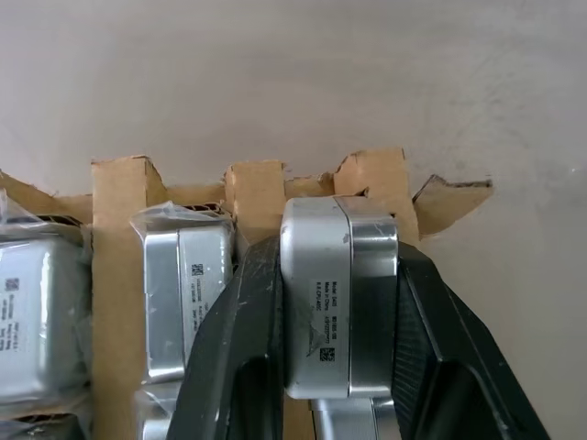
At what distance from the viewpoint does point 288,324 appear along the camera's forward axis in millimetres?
73

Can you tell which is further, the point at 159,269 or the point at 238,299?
the point at 159,269

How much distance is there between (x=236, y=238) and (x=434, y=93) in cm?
12.8

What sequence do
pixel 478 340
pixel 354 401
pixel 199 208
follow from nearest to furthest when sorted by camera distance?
1. pixel 478 340
2. pixel 354 401
3. pixel 199 208

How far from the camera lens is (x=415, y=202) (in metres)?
0.123

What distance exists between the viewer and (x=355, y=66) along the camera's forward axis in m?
0.174

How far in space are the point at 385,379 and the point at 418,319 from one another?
19 mm

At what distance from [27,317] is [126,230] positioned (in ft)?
0.106

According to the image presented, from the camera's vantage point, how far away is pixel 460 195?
12.1 cm

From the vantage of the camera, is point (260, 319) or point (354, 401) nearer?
point (260, 319)

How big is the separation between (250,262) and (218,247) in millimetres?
24

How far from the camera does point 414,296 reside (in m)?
0.067

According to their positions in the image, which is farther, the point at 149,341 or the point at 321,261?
the point at 149,341

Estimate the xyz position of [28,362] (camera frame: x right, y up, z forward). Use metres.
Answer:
(-0.063, -0.033, 0.086)

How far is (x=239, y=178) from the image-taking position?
117 mm

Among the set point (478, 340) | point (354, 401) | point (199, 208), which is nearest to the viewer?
point (478, 340)

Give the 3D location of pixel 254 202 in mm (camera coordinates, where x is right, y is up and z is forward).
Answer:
(-12, 7, 115)

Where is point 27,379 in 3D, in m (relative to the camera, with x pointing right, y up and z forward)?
(-0.063, -0.037, 0.085)

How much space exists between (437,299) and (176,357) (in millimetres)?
65

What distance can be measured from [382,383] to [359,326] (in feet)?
0.044

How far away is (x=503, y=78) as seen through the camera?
185 millimetres

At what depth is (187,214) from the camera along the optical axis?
10.4cm

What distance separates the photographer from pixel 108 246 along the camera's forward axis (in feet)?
0.346
